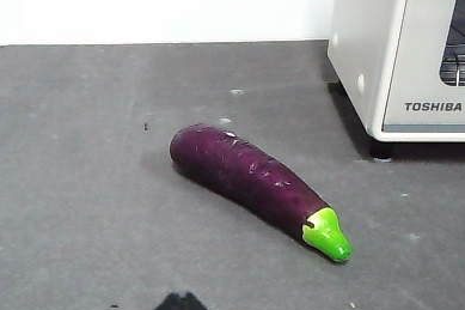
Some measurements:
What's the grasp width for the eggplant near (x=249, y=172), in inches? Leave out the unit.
1.5
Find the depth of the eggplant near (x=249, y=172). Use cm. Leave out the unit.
36.6
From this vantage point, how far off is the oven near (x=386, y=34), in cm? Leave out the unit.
38.5
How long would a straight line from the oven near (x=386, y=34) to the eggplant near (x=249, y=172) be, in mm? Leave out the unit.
141
